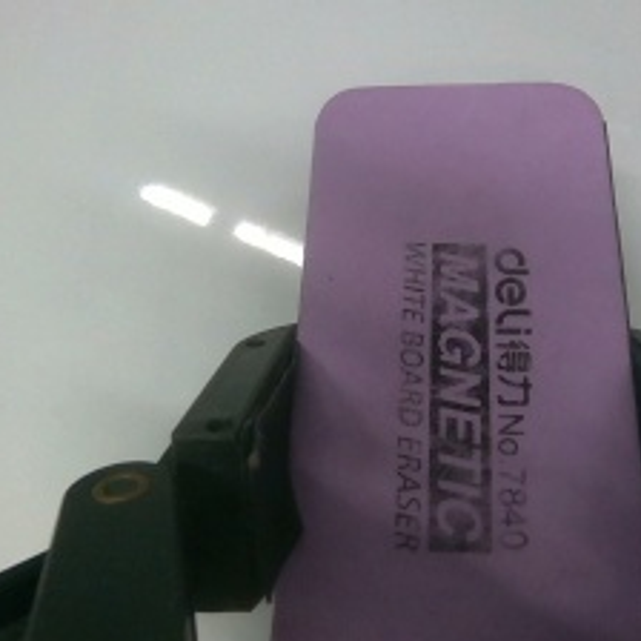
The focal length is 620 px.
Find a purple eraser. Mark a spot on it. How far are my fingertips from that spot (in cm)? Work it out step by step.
Where the fingertips would meet: at (443, 379), depth ≈ 11.2 cm
Purple eraser: at (467, 579), depth ≈ 7.4 cm
Forward = object depth − fingertip depth = 7.4 − 11.2 = -3.8 cm
Right of the fingertips ≈ 0.0 cm
Down from the fingertips ≈ 2.2 cm
Total distance = √(forward² + right² + down²) = √((-3.8)² + 0.0² + 2.2²) = 4.4 cm
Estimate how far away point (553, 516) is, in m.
0.075
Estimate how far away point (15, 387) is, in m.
0.125
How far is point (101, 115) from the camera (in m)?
0.147
